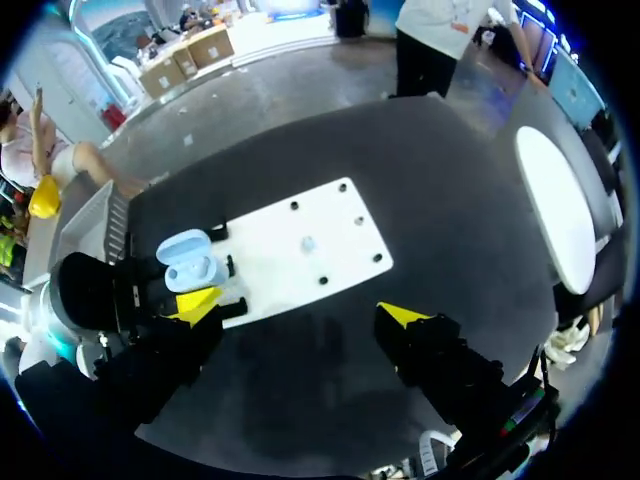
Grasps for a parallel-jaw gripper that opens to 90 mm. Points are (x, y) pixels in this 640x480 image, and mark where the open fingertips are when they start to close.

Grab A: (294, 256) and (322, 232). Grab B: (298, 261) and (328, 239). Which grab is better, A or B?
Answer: A

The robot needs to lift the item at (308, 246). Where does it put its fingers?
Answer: [[298, 251], [318, 235]]

